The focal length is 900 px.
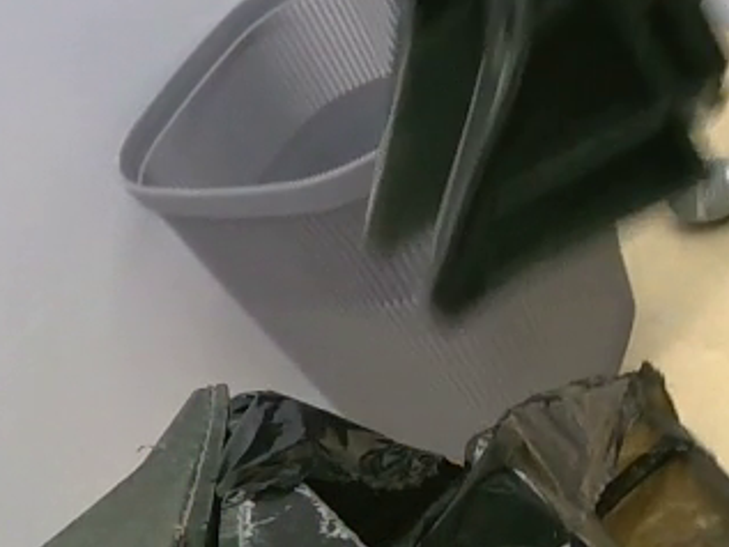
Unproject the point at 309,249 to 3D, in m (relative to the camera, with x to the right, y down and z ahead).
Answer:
(-0.030, -0.013, 0.476)

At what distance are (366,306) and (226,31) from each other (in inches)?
9.77

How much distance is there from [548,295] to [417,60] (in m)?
0.302

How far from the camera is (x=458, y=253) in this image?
0.244m

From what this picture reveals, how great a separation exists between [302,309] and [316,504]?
1.433 feet

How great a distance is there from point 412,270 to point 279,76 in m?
0.249

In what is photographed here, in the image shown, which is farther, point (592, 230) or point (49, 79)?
point (49, 79)

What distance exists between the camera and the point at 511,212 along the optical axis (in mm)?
242

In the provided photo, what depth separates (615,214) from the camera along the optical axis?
244 millimetres

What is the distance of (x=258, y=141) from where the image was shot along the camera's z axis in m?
0.657

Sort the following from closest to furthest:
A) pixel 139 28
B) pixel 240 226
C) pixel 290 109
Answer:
pixel 240 226, pixel 139 28, pixel 290 109

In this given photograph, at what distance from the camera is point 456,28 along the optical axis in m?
0.278

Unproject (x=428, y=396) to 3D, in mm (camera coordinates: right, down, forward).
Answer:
(39, 77, 568)

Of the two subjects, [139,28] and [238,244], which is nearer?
[238,244]

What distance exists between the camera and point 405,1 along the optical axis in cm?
27.9

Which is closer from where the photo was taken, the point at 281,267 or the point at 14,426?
the point at 281,267

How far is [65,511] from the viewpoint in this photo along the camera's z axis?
2.040 feet

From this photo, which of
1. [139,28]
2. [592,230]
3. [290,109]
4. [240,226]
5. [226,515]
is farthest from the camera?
[290,109]

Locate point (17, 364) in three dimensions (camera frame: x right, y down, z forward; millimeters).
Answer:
(-232, 61, 580)

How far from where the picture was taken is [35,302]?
581 mm

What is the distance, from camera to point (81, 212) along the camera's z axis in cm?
59.1

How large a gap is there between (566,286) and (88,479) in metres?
0.357

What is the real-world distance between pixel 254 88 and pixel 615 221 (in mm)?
448
